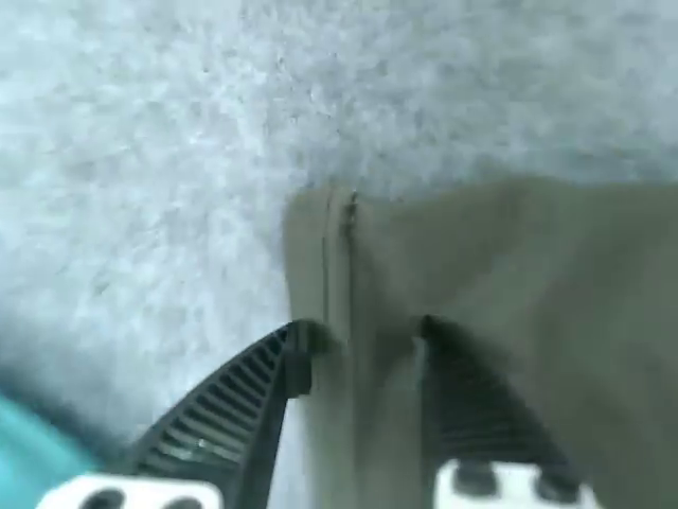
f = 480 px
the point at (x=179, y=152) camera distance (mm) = 142
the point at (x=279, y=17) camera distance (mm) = 135
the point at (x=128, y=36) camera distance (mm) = 138
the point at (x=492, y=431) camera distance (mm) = 87
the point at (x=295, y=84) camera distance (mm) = 137
